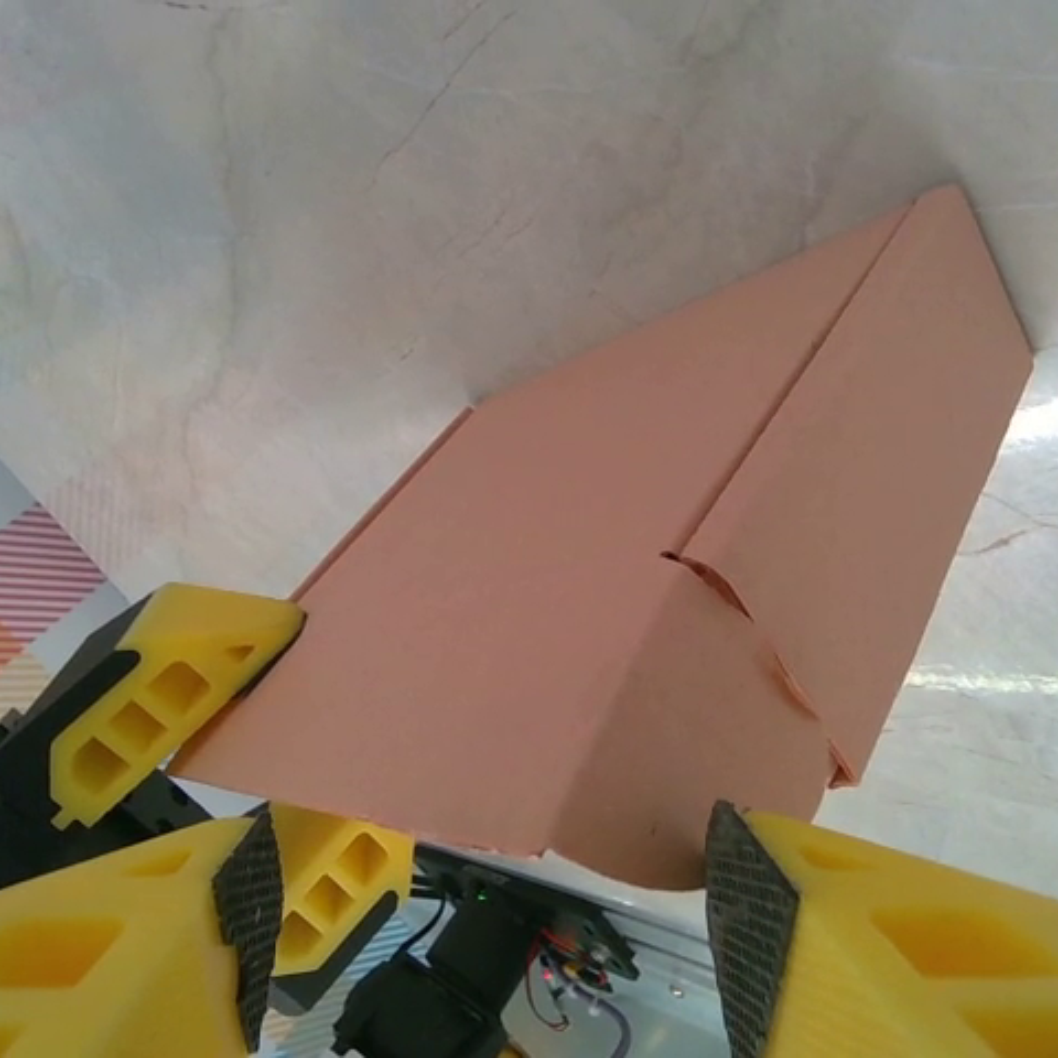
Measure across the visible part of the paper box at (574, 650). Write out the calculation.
Actual size ≈ 13.9 cm
Opposite edges: (269, 795), (994, 452)
Size in pixels = √((994 − 269)² + (795 − 452)²) = 802 px
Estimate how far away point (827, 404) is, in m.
0.12
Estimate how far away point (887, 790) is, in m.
0.28
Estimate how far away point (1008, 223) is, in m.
0.15
